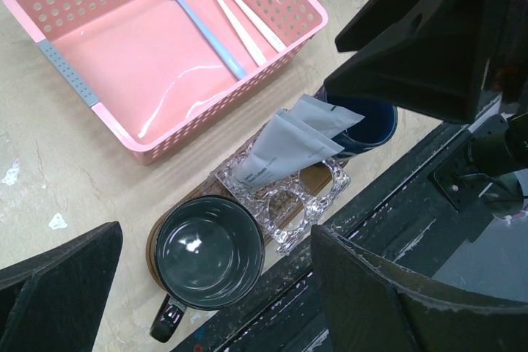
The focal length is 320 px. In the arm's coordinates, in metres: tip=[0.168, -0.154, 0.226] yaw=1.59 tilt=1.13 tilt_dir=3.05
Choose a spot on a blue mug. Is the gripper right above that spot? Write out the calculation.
Blue mug: at (369, 133)
Going straight down, the gripper lands at: (182, 250)
Error right in the image ≈ 0.200 m
Error up in the image ≈ 0.128 m
Image right, in the arm's axes = (cos(yaw), sin(yaw)) = (cos(1.59), sin(1.59)) = (-0.019, 1.000)
Image up, in the arm's axes = (-sin(yaw), cos(yaw)) = (-1.000, -0.019)
Move = error right × image right + error up × image up = 0.200 × (-0.019, 1.000) + 0.128 × (-1.000, -0.019) = (-0.132, 0.198) m
Target = tip + move = (0.168, -0.154) + (-0.132, 0.198) = (0.036, 0.044) m
Length of the move = √((-0.132)² + 0.198²) = 0.238 m
Lined up (within 0.02 m)? 0.238 ≥ 0.02, so no
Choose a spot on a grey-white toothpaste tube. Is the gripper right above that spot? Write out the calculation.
Grey-white toothpaste tube: at (290, 147)
Going straight down, the gripper lands at: (182, 250)
Error right in the image ≈ 0.059 m
Error up in the image ≈ 0.063 m
Image right, in the arm's axes = (cos(yaw), sin(yaw)) = (cos(1.59), sin(1.59)) = (-0.019, 1.000)
Image up, in the arm's axes = (-sin(yaw), cos(yaw)) = (-1.000, -0.019)
Move = error right × image right + error up × image up = 0.059 × (-0.019, 1.000) + 0.063 × (-1.000, -0.019) = (-0.064, 0.058) m
Target = tip + move = (0.168, -0.154) + (-0.064, 0.058) = (0.104, -0.096) m
Length of the move = √((-0.064)² + 0.058²) = 0.086 m
Lined up (within 0.02 m)? 0.086 ≥ 0.02, so no
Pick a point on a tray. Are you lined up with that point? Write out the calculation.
Tray: at (128, 50)
Going straight down, the gripper lands at: (182, 250)
Error right in the image ≈ -0.076 m
Error up in the image ≈ 0.247 m
Image right, in the arm's axes = (cos(yaw), sin(yaw)) = (cos(1.59), sin(1.59)) = (-0.019, 1.000)
Image up, in the arm's axes = (-sin(yaw), cos(yaw)) = (-1.000, -0.019)
Move = error right × image right + error up × image up = -0.076 × (-0.019, 1.000) + 0.247 × (-1.000, -0.019) = (-0.246, -0.081) m
Target = tip + move = (0.168, -0.154) + (-0.246, -0.081) = (-0.078, -0.235) m
Length of the move = √((-0.246)² + (-0.081)²) = 0.259 m
Lined up (within 0.02 m)? 0.259 ≥ 0.02, so no
